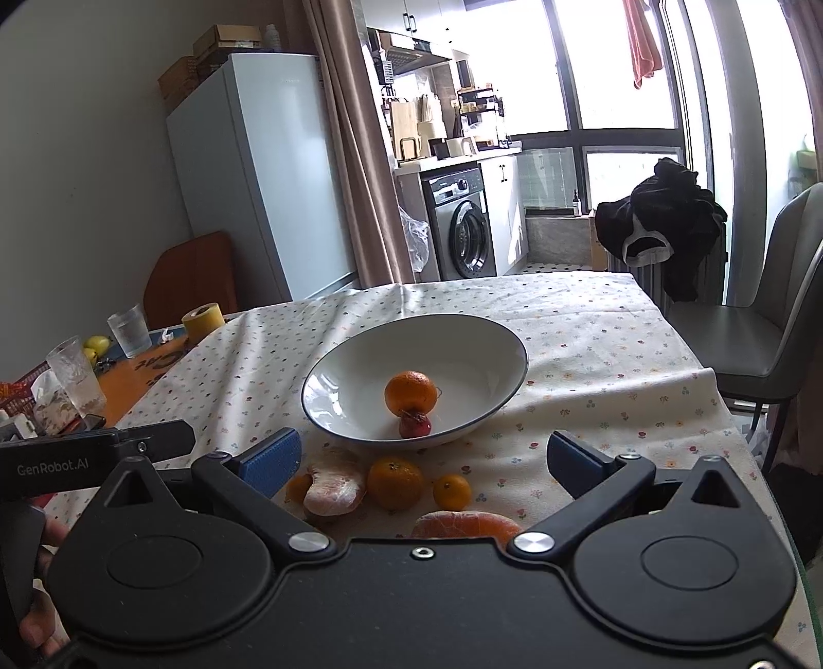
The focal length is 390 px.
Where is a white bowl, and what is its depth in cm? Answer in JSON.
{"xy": [472, 358], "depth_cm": 38.3}
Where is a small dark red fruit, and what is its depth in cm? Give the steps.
Location: (415, 423)
Edges: (399, 425), (431, 425)
Apparent size = 431 − 399 = 32 px
Actual size ≈ 2.5 cm
Distance from the camera = focal length × actual size / apparent size = 390 × 2.5 / 32 = 30.5 cm
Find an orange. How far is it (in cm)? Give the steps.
Location: (392, 481)
Edges: (366, 478), (422, 490)
Apparent size = √((422 − 366)² + (490 − 478)²) = 57 px
Actual size ≈ 3.8 cm
Distance from the camera = focal length × actual size / apparent size = 390 × 3.8 / 57 = 26.0 cm
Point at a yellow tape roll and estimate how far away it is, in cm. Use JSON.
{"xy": [201, 321], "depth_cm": 62.5}
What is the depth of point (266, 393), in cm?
42.5
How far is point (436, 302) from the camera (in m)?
0.574
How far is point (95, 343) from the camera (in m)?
0.699
